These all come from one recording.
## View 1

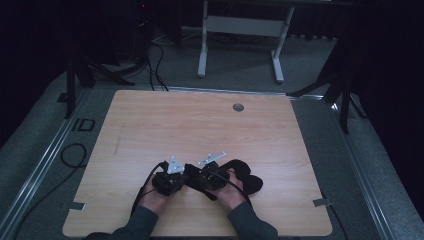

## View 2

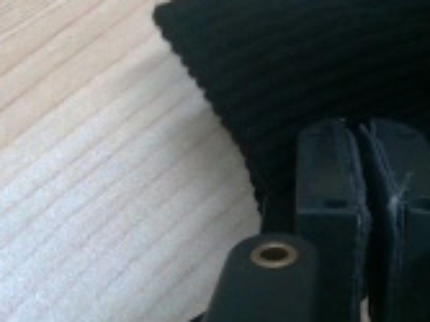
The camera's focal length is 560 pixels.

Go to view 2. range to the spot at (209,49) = 0.107 m.
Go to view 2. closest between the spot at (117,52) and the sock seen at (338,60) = The sock seen at (338,60).
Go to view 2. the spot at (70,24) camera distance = 0.148 m.
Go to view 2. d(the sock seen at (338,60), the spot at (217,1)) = 0.027 m.
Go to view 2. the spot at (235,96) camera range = 0.102 m.
